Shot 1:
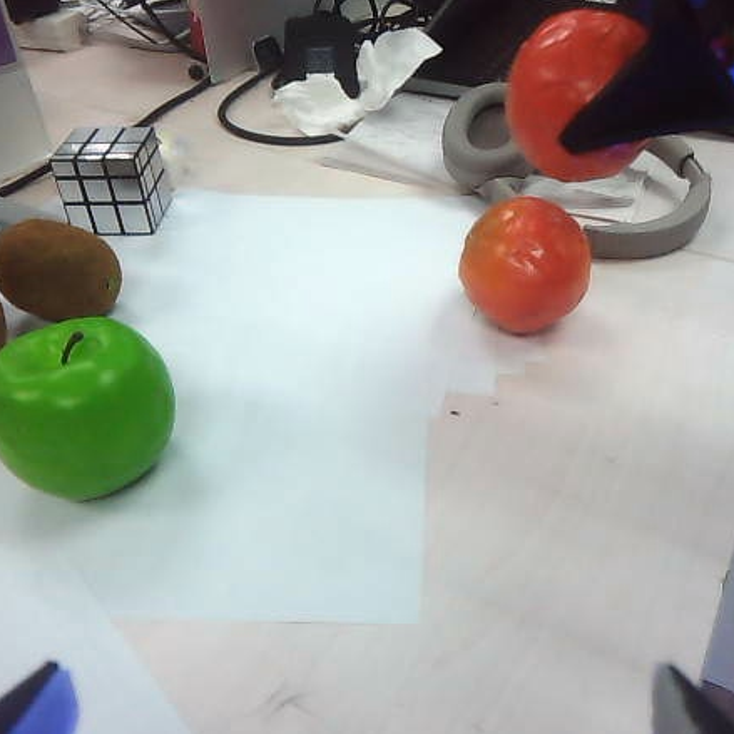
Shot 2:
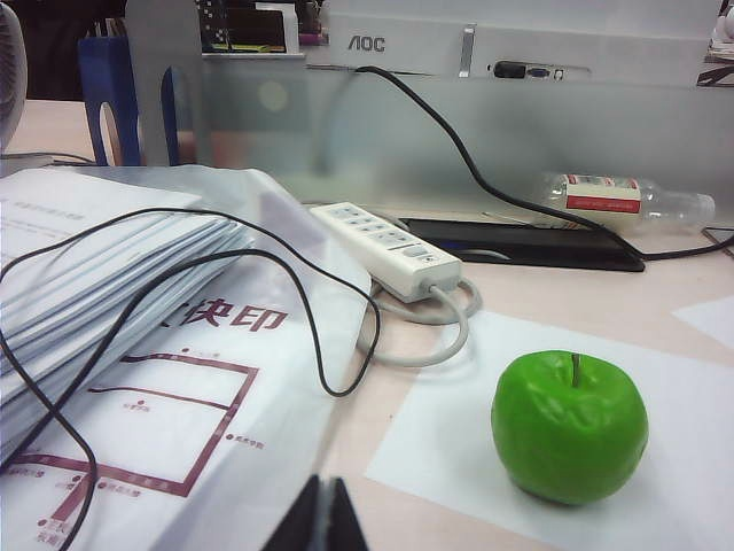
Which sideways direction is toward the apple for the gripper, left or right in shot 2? Right.
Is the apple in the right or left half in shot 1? Left.
